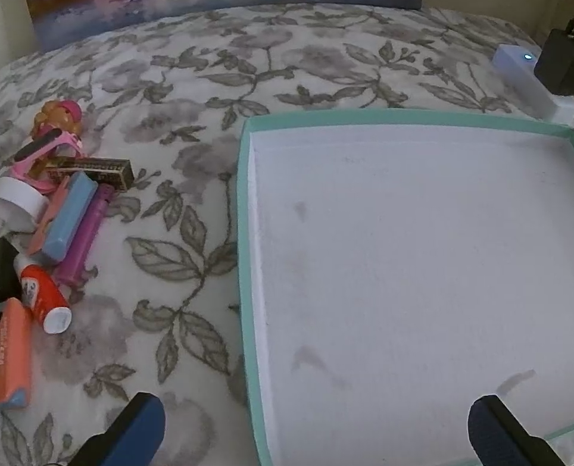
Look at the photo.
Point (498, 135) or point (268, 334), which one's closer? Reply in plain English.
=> Of point (268, 334) and point (498, 135), nearest the camera position is point (268, 334).
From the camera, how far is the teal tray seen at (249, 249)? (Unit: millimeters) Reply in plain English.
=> The teal tray seen at (249, 249) sits 203 mm from the camera.
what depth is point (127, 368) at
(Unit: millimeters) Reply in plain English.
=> The range from the camera to point (127, 368) is 190 mm.
